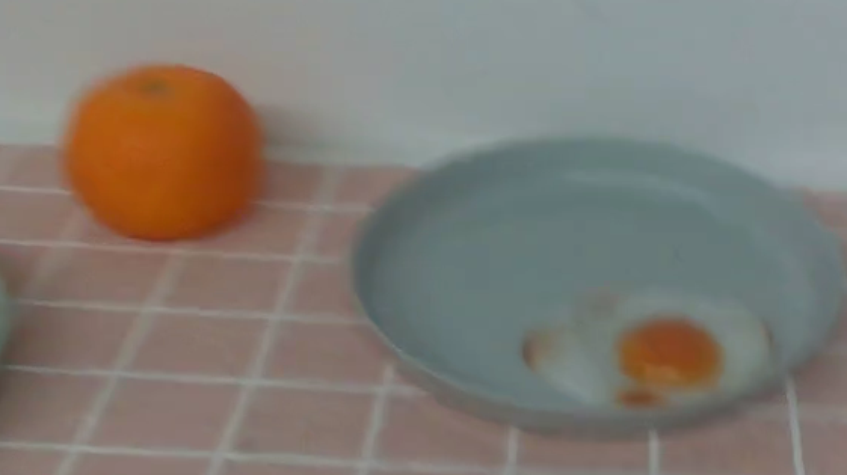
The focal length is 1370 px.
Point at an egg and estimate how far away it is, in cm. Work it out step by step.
Location: (652, 349)
Endpoints: (523, 349), (772, 349)
Size in the image = 772 - 523 = 249 px
Actual size ≈ 8.9 cm
Distance from the camera = focal length · actual size / size in the image = 1370 · 8.9 / 249 = 49.0 cm
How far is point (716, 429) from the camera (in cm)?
46.3
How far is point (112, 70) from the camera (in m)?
0.615
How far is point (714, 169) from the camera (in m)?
0.576
